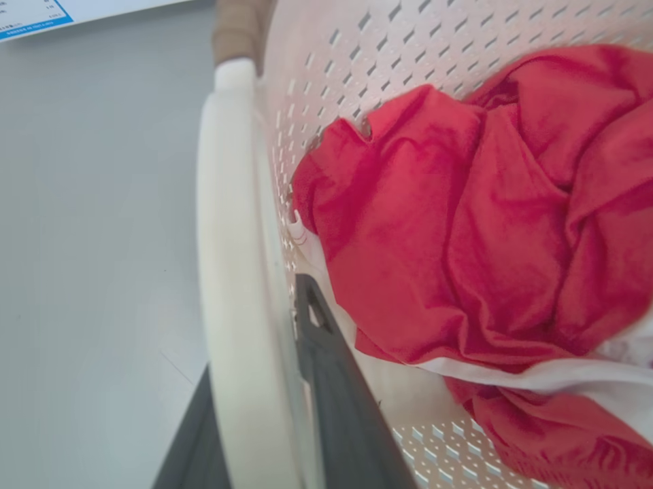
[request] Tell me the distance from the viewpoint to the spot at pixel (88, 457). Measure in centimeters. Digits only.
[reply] 19.7
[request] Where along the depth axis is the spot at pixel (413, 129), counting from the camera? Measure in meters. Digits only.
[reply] 0.178
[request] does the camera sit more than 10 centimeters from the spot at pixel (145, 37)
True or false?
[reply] True
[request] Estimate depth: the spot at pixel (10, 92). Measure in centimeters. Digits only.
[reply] 20.3
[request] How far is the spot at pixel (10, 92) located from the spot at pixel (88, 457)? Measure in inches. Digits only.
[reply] 10.1
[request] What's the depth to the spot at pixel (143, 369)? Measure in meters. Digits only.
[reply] 0.207
